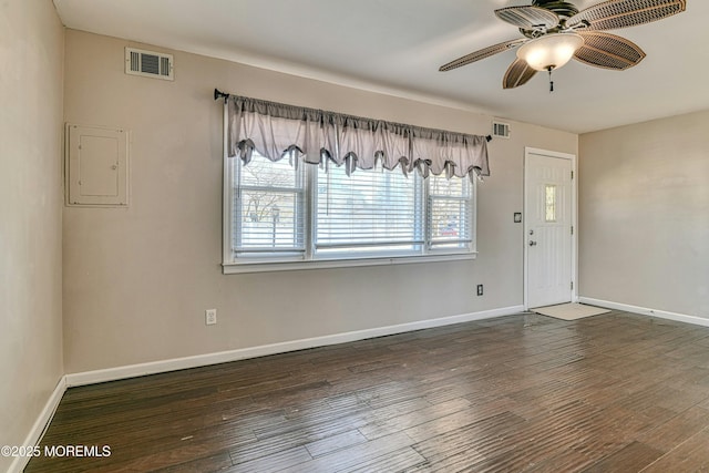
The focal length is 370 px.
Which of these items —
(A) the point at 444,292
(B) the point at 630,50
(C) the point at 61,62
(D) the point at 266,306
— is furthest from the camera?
(A) the point at 444,292

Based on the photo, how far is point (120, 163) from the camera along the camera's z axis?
2.73 meters

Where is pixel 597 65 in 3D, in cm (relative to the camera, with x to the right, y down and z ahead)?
(158, -111, 240)

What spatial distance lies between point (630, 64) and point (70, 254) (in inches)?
155

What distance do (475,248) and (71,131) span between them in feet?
13.3

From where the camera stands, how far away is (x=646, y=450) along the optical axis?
1924 millimetres

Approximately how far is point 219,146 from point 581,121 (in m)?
4.44

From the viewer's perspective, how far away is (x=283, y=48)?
2836 millimetres

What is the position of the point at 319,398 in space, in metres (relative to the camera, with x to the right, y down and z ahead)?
(-0.24, 1.09, 2.49)

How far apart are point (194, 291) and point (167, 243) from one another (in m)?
0.44

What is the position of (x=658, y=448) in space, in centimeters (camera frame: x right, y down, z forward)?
(160, 112, 194)

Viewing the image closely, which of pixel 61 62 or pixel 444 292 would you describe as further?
pixel 444 292

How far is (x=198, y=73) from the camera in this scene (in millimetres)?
2980

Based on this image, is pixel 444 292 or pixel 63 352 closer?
pixel 63 352

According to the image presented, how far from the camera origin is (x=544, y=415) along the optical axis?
7.41ft

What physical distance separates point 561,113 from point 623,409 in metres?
3.39

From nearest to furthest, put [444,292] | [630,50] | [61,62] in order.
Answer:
[630,50] < [61,62] < [444,292]

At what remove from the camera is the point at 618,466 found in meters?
1.79

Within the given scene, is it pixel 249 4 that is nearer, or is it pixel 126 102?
pixel 249 4

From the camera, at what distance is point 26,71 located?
1.85m

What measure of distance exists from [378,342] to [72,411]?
7.91 ft

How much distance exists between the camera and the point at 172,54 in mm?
2885

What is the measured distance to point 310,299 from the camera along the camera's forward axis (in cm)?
349
